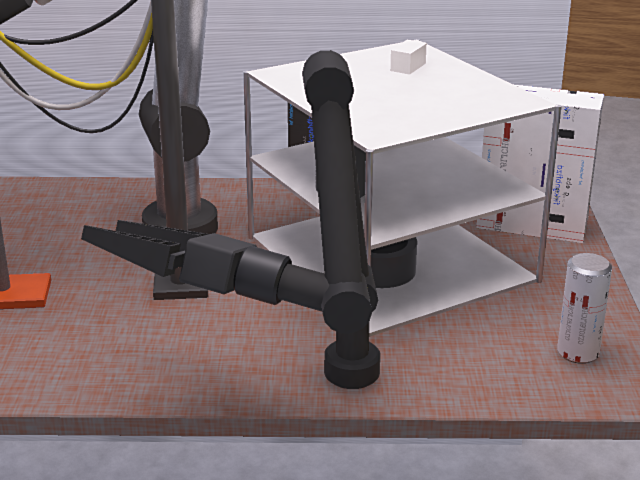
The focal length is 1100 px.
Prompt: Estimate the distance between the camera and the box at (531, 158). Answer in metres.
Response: 1.6 meters

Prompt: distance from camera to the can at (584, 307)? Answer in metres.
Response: 1.3 meters

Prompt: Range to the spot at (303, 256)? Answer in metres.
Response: 1.6 meters

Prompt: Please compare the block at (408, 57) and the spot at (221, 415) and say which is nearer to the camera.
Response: the spot at (221, 415)

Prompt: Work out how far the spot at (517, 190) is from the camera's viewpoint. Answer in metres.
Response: 1.5 meters

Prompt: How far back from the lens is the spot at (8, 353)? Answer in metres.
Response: 1.4 meters

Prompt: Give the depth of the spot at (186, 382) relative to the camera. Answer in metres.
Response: 1.3 meters

